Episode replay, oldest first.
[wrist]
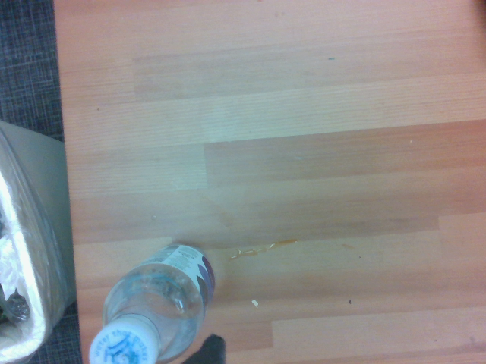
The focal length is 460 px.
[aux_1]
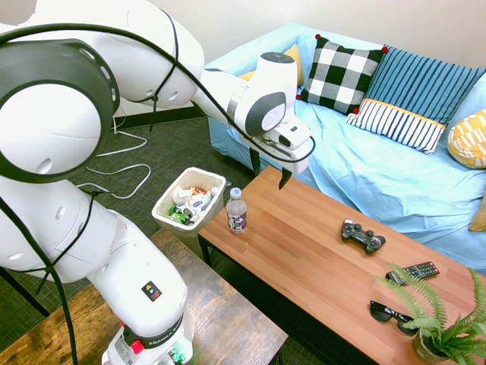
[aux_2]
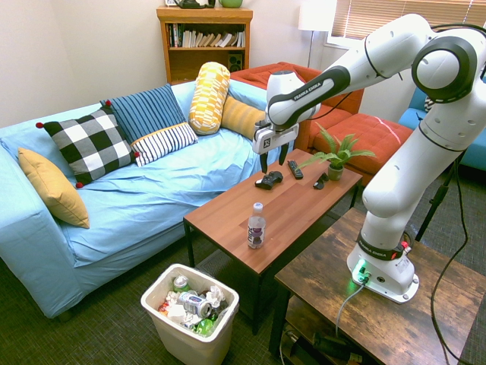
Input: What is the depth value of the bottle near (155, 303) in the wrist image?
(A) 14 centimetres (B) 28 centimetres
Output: (B)
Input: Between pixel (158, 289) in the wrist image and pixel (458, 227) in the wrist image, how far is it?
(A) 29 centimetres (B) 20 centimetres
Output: (A)
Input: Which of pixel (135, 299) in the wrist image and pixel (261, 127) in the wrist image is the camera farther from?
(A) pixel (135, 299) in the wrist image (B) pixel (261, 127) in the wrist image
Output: (B)
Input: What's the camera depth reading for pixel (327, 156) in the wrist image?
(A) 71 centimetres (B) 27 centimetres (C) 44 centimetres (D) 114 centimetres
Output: (C)
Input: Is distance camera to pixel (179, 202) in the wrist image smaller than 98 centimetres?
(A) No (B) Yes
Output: (B)
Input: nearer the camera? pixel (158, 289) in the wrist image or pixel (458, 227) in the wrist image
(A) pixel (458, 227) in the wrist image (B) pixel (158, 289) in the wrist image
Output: (B)
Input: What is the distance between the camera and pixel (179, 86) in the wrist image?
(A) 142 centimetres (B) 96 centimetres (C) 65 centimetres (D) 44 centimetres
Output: (D)
